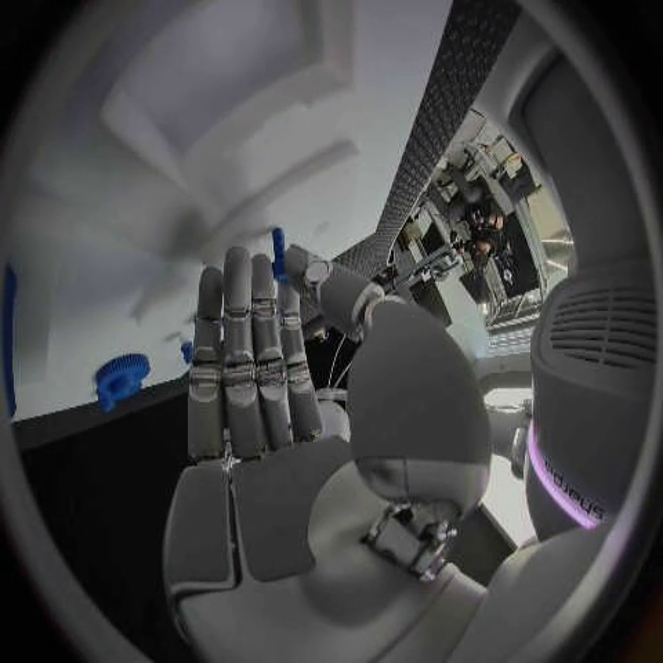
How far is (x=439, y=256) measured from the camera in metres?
1.123

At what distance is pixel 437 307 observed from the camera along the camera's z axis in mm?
1131

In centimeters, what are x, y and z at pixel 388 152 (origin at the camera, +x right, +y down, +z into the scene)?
(4.6, -10.8, 11.2)

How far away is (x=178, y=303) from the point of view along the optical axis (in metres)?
0.117

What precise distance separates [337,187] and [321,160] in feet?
0.103

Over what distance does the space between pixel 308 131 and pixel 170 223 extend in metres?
0.077

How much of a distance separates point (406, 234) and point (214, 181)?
140.5 centimetres

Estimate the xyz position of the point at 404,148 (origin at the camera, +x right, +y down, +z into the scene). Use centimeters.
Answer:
(6.0, -11.6, 11.4)

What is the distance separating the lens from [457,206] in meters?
1.883

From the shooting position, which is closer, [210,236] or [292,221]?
[210,236]

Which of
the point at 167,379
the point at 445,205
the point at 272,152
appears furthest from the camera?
the point at 445,205

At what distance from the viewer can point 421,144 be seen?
121 millimetres

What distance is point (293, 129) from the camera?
6.5cm

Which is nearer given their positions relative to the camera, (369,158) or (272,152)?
(272,152)

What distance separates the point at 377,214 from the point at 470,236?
9.585 ft

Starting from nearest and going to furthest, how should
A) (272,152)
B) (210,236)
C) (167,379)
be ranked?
(272,152)
(210,236)
(167,379)

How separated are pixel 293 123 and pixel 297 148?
0.52 inches

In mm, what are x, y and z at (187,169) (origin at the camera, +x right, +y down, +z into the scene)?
(-58, -53, 51)

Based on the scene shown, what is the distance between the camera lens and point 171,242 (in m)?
0.074

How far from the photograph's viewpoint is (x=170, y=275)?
3.57 inches

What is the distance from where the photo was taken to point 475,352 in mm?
3030

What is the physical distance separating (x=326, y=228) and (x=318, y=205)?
4.1 centimetres

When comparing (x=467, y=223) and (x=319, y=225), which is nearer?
(x=319, y=225)
